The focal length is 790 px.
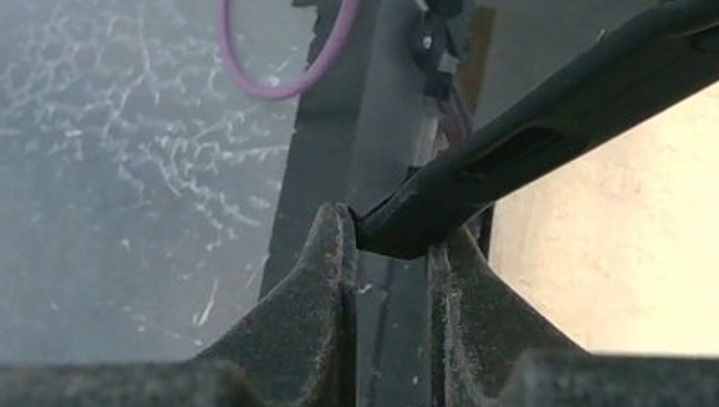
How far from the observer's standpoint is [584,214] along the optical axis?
0.333 meters

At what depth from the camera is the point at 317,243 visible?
11.9 cm

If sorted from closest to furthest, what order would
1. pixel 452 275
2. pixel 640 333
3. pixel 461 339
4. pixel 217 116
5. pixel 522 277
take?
1. pixel 461 339
2. pixel 452 275
3. pixel 640 333
4. pixel 522 277
5. pixel 217 116

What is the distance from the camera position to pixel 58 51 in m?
0.533

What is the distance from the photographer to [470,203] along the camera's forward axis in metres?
0.109

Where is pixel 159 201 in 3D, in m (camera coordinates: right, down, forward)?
(-0.111, -0.002, 0.449)

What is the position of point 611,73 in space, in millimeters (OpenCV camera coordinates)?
(25, -13, 77)

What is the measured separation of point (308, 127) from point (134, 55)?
5.89 inches

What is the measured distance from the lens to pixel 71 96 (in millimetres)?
512

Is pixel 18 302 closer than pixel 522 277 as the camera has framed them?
No

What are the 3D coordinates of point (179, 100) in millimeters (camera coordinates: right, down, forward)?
(-104, -61, 462)

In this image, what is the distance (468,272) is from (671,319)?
0.747 ft

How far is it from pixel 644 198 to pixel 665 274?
3.3 cm

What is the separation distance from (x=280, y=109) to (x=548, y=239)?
164 mm

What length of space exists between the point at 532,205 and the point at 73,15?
35.3cm

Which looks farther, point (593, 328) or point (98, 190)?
point (98, 190)

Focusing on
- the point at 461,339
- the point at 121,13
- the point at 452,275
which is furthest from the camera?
the point at 121,13

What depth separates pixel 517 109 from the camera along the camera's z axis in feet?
0.295

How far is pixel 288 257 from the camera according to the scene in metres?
0.396

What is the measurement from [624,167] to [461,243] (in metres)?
0.232

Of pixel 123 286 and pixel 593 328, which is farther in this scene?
pixel 123 286

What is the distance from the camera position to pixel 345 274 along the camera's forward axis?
0.109 m

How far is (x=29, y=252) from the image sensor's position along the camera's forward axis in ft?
1.617
